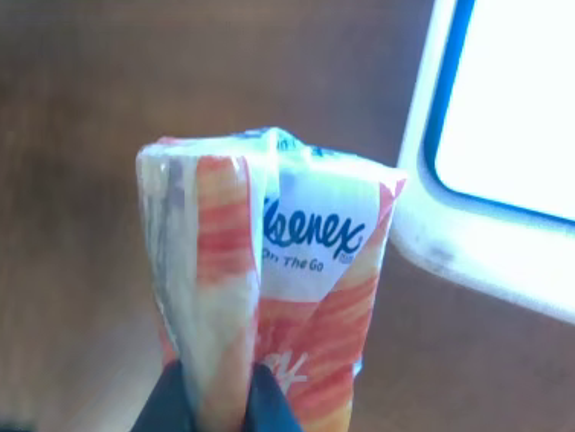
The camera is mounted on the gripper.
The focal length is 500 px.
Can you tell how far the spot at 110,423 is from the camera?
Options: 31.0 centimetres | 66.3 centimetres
31.0 centimetres
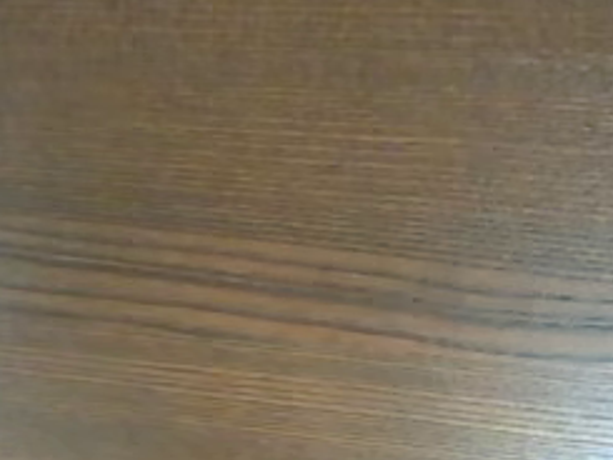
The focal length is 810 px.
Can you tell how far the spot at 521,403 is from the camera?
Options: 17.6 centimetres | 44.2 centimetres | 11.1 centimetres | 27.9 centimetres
27.9 centimetres
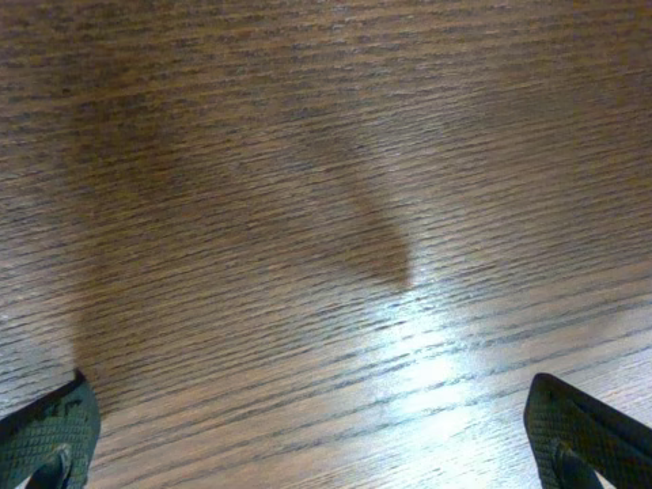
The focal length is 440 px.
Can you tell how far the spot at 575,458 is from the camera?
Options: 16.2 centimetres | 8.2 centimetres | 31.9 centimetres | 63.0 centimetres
8.2 centimetres
